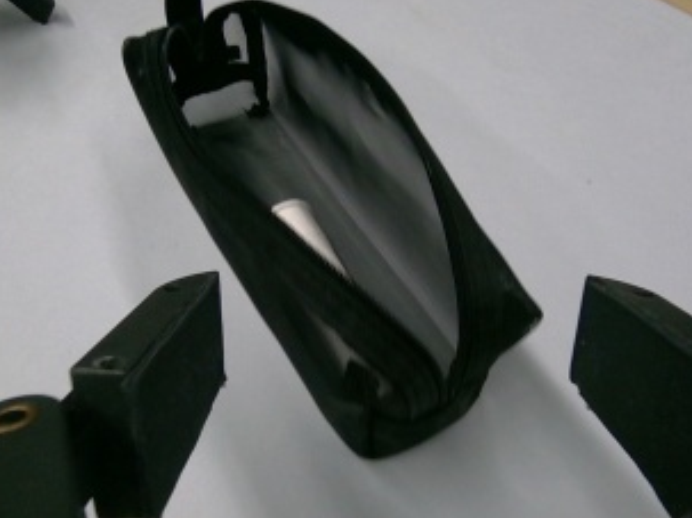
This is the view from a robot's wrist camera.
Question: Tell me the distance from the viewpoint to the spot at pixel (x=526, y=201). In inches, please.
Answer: 9.4 inches.

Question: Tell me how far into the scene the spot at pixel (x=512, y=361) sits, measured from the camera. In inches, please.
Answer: 7.6 inches.

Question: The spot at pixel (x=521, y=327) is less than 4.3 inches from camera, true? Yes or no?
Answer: No.

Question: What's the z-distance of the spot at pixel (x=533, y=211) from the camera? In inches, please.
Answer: 9.3 inches.

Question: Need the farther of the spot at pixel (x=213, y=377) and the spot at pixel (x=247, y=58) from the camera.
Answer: The spot at pixel (x=247, y=58).

